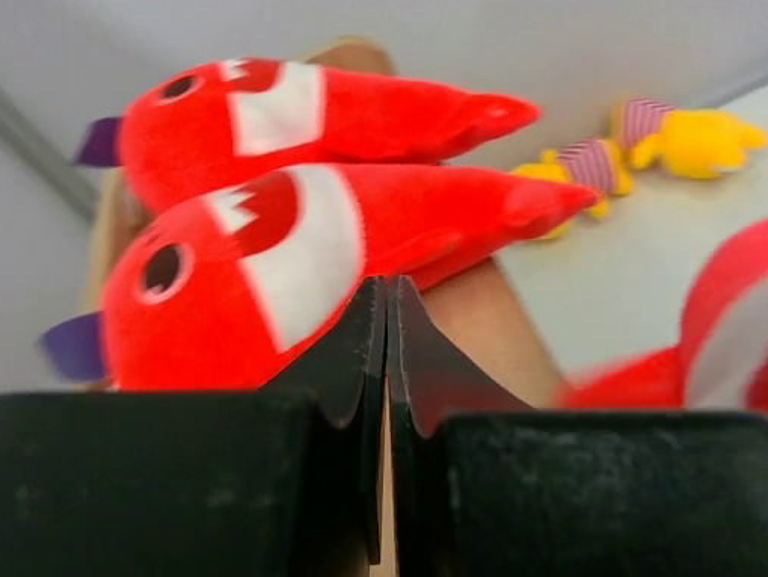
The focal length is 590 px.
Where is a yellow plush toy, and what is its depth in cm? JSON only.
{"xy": [702, 142], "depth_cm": 75.5}
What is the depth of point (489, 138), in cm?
30.9
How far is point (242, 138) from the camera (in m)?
0.283
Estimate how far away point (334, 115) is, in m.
0.318
